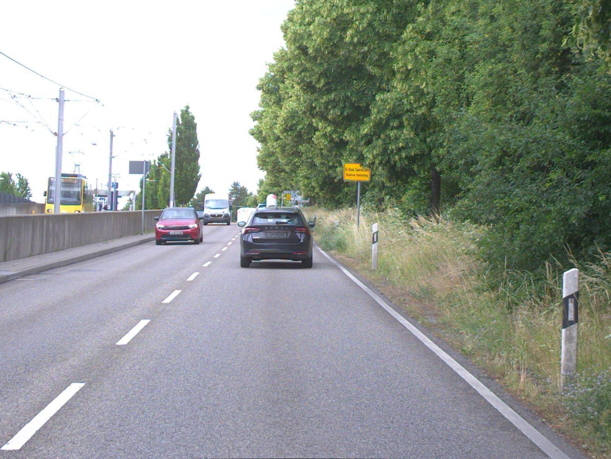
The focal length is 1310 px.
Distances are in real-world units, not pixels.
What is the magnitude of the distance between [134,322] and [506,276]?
4.81 metres

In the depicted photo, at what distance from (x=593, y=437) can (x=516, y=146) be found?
8550 millimetres

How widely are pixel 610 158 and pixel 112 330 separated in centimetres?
633

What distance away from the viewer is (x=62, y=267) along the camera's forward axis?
3010 cm

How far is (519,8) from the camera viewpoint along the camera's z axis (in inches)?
692

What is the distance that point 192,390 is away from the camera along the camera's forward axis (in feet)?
35.4

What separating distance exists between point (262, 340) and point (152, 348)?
4.85 ft

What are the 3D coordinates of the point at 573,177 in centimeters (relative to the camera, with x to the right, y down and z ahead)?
(318, -61, 1555)

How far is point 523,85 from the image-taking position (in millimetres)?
17826

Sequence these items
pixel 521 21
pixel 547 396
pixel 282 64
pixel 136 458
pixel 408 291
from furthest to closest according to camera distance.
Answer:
pixel 282 64 > pixel 408 291 > pixel 521 21 > pixel 547 396 > pixel 136 458

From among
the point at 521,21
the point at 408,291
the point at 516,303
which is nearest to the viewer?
the point at 516,303

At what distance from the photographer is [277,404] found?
10169 mm

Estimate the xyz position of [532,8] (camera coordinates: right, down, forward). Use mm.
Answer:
(3039, -2926, 17513)

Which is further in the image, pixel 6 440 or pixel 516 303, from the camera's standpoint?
pixel 516 303

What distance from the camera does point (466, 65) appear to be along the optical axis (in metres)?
19.6

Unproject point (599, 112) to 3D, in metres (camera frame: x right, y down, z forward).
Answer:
(3.39, -1.34, 15.14)

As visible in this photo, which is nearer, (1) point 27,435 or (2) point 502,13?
(1) point 27,435

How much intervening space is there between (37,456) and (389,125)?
1062 inches

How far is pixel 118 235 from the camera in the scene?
4826cm

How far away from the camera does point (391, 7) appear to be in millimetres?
22063

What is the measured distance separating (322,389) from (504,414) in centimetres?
174

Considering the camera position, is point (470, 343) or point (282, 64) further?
point (282, 64)

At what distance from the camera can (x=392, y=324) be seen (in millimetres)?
17154
